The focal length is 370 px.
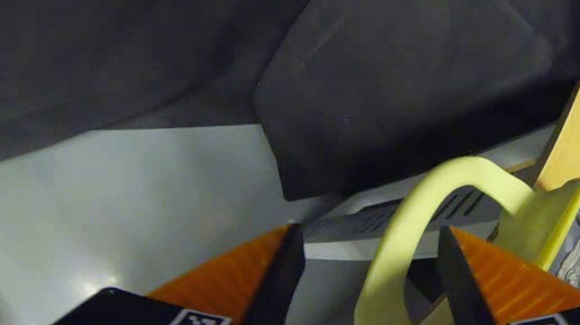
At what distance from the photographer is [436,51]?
0.524m

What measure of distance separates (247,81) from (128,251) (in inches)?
20.92

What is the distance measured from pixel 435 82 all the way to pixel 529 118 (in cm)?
19.0

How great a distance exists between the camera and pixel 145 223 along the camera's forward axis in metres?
0.807

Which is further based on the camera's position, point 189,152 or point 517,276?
point 189,152

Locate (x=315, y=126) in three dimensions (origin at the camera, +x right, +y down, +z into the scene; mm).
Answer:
(58, -92, 808)

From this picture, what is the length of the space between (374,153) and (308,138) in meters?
0.169

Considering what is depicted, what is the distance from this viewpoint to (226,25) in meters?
0.532

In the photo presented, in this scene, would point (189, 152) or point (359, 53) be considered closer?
point (359, 53)

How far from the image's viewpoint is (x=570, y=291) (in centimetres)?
8.1

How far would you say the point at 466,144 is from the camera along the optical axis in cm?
63.0

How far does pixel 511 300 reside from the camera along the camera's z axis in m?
0.087

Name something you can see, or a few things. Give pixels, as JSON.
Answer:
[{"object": "yellow suitcase handle", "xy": [409, 252]}]

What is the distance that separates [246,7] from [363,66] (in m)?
0.246

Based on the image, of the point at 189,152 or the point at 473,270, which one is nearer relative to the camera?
the point at 473,270

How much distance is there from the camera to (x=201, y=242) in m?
0.855

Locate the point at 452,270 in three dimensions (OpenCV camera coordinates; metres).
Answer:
(0.057, 0.050, 0.123)

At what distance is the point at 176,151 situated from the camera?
874 millimetres
